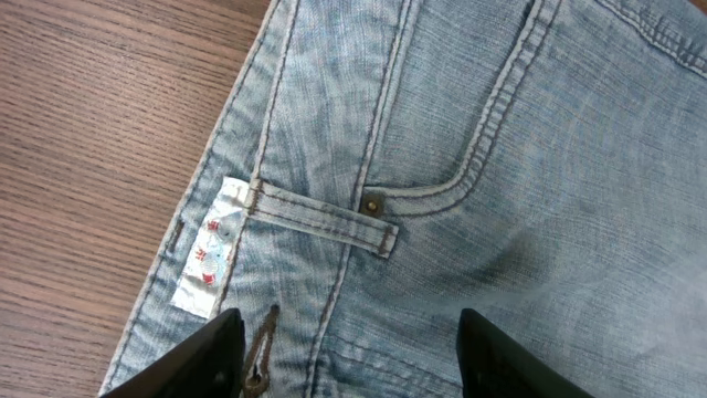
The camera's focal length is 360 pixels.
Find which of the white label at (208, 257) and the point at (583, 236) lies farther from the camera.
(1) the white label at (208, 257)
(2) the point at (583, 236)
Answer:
2
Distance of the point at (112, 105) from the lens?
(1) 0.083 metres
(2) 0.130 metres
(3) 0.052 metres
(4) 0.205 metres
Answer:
2
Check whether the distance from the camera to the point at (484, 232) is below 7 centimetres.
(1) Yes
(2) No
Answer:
2
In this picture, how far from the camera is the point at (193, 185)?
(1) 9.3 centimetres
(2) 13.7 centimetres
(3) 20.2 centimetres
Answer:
2
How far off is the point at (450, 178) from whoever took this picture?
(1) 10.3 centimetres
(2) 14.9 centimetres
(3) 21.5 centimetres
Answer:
2
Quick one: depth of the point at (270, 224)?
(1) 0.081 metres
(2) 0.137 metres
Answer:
2
